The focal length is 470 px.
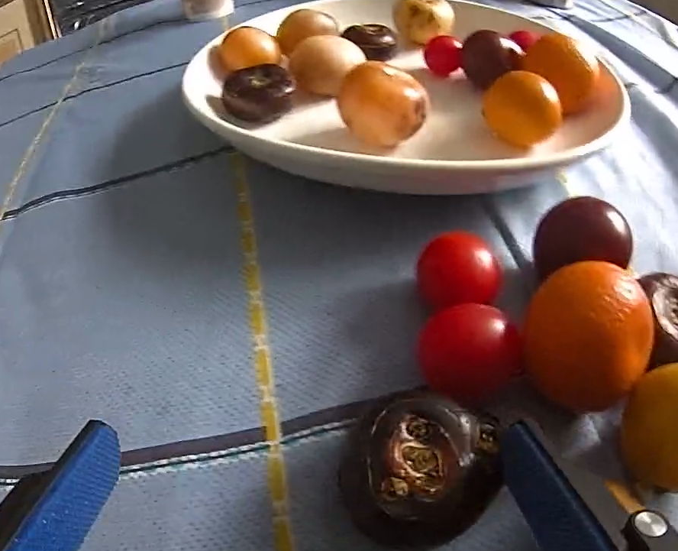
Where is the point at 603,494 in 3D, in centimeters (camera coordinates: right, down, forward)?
(5.3, 4.2, 7.4)

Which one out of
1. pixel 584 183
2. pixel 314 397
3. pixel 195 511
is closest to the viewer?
pixel 195 511

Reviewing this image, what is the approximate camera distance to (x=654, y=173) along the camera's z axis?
220mm

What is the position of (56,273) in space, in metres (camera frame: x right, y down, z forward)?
(-0.134, -0.002, 0.195)

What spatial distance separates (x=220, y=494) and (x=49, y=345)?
0.332ft

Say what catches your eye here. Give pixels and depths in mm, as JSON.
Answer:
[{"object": "dark wrinkled fruit", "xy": [419, 475], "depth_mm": 109}, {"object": "white oval plate", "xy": [469, 166], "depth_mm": 161}, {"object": "yellow fruit", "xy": [676, 433], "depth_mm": 99}, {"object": "dark plum", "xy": [582, 234], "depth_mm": 146}]

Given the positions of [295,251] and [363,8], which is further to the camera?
[363,8]

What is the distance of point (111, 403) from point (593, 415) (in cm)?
16.7

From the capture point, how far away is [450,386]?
0.13 meters

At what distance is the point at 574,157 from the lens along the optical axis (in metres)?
0.17

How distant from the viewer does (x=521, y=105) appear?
0.20m

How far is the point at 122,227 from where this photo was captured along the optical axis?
21.3cm

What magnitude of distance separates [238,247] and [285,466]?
0.10 meters

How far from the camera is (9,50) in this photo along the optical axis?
924 mm

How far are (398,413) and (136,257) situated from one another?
0.14 m

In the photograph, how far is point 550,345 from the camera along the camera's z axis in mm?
122

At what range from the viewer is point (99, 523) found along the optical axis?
11.9 cm

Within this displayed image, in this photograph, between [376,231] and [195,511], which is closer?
[195,511]
